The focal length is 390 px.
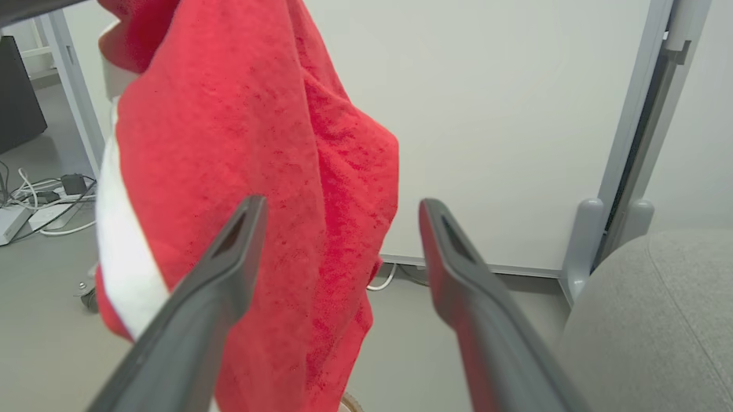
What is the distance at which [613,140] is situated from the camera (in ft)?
1.992

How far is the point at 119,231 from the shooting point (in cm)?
9.7

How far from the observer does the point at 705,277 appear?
0.342 metres

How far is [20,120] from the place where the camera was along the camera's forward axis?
157.2cm

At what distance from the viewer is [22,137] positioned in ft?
5.244

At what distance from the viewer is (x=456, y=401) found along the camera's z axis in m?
0.613

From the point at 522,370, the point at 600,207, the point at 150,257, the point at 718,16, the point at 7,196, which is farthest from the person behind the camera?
the point at 7,196

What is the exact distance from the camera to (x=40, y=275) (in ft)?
2.814

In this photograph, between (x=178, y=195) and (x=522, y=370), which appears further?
(x=178, y=195)

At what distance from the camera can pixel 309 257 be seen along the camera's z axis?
5.42 inches

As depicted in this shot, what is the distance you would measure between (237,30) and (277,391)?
0.121 meters

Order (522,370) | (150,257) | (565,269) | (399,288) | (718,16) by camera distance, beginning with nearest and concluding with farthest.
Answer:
(522,370), (150,257), (718,16), (565,269), (399,288)

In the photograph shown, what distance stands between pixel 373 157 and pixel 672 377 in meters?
0.304

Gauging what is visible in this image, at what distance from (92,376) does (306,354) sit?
71.1cm

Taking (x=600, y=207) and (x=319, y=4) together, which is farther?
(x=600, y=207)

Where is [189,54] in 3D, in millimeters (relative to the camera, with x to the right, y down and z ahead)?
(-54, -46, 111)

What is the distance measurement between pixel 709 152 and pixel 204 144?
0.753 m

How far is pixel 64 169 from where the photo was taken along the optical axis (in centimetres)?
136.0

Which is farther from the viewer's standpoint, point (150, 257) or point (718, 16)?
point (718, 16)

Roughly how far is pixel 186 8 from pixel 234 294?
0.094m

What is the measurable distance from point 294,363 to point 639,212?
0.711 meters

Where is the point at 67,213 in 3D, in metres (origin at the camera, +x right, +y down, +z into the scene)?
(-0.898, 0.023, 1.088)

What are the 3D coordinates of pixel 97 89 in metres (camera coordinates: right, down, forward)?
(-0.526, -0.228, 0.704)
